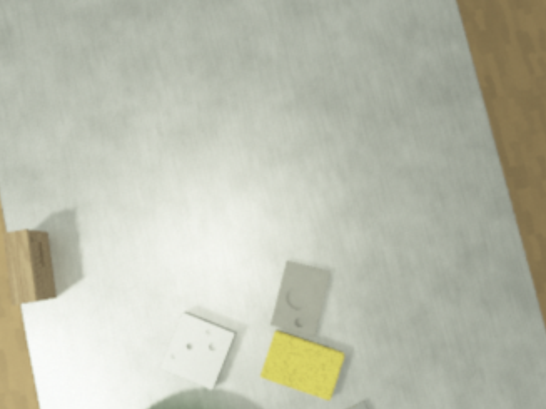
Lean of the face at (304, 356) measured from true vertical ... 90°
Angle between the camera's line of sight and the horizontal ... 84°
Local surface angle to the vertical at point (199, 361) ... 90°
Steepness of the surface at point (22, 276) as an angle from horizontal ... 1°
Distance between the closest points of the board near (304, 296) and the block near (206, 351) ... 1.9 inches
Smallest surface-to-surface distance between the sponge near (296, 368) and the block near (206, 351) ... 2.0 inches
